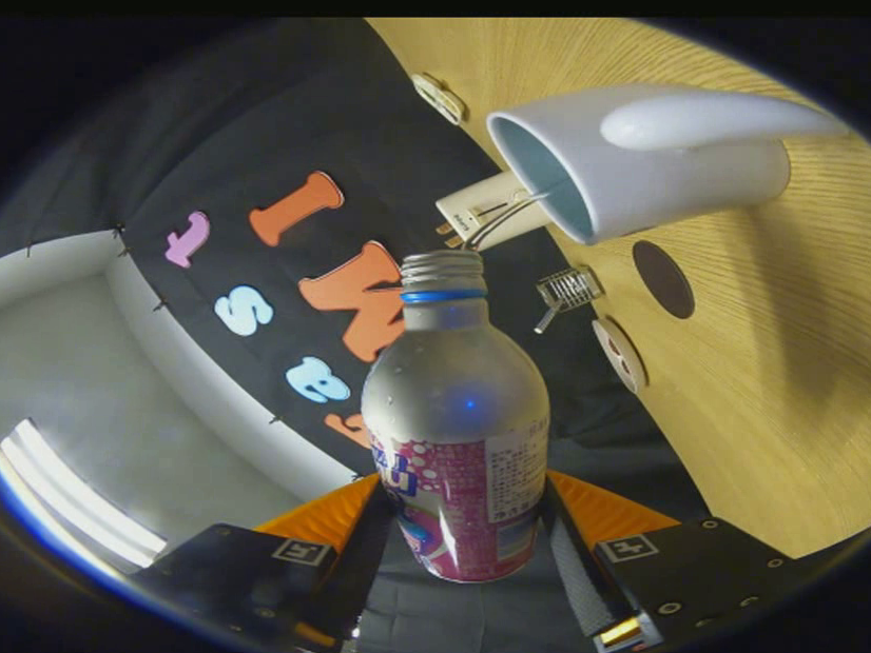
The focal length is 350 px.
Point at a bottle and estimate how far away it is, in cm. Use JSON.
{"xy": [452, 391], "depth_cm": 9.5}
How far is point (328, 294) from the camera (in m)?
0.967
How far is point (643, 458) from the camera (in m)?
1.111
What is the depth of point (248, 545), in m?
0.068
